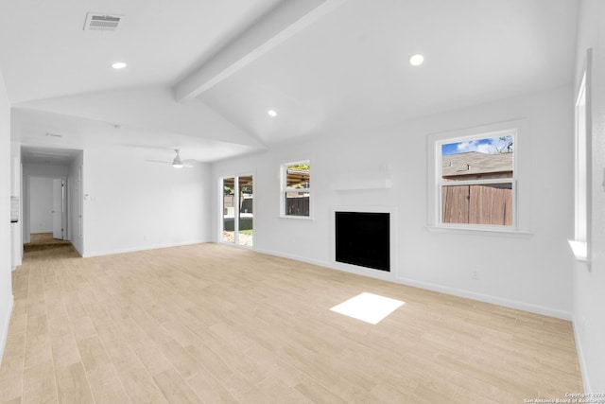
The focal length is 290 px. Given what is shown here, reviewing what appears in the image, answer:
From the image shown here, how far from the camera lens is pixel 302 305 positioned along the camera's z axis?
3436mm

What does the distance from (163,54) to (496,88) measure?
383 centimetres

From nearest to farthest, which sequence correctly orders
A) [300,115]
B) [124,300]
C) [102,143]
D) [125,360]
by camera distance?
1. [125,360]
2. [124,300]
3. [300,115]
4. [102,143]

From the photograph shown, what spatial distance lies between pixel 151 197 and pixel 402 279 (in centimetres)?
649

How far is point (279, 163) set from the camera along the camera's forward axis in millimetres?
6340

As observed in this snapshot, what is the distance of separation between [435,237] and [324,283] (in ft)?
5.66

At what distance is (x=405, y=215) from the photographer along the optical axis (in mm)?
4246

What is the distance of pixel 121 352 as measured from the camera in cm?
236

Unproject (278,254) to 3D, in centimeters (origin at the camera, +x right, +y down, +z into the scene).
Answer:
(-54, 117, 640)

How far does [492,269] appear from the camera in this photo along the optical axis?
11.3 ft

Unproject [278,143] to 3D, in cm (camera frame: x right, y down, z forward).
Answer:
(-52, -126, 614)

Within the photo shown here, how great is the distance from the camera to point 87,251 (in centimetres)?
644

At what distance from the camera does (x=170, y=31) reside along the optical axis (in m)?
2.71

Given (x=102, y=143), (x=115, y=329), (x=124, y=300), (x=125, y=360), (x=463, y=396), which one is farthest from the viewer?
(x=102, y=143)

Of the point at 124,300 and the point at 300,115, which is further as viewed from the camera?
the point at 300,115

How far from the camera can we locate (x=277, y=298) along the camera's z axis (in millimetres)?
3672

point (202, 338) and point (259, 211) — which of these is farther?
point (259, 211)

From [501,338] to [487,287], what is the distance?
1.01 meters

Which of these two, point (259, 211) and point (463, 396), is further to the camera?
point (259, 211)

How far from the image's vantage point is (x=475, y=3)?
234 centimetres

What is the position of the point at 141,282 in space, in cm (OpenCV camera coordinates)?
(-248, 124, 439)

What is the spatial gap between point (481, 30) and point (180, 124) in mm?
4421

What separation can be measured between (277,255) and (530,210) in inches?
182
